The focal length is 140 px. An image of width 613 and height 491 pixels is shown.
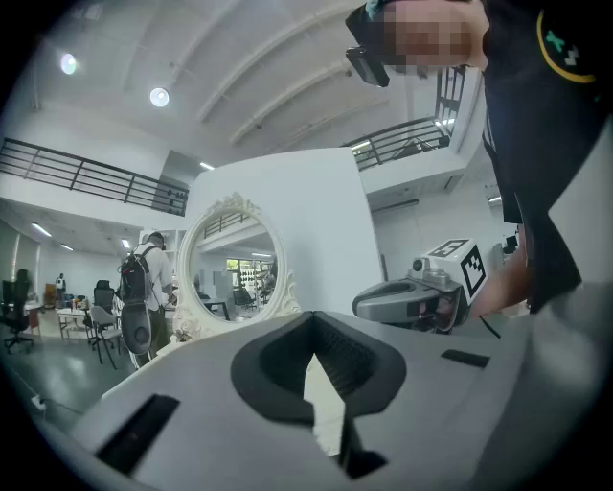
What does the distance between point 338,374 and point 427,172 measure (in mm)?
3037

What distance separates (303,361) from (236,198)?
802 mm

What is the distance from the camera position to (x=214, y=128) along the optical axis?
3.482m

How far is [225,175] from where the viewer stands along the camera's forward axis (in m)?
2.018

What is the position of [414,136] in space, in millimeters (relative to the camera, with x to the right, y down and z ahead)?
(2231, -2256, 2228)

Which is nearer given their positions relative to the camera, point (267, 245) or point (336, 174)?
point (267, 245)

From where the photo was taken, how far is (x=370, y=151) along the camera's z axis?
253.1cm

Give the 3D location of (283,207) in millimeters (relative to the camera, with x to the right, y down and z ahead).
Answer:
(-218, -304, 1199)

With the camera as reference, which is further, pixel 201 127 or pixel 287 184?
pixel 201 127

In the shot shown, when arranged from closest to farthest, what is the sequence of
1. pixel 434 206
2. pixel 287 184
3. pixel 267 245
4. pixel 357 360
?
1. pixel 357 360
2. pixel 267 245
3. pixel 287 184
4. pixel 434 206

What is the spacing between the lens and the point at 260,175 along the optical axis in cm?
148.4

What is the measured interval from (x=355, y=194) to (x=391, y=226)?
2.802 m

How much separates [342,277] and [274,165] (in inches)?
50.50

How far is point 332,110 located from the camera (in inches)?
153.30

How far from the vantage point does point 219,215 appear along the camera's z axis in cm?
71.1

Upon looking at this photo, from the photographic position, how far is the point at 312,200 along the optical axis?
3.483 feet

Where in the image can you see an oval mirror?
(236, 258)

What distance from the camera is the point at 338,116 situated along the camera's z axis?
151.33 inches
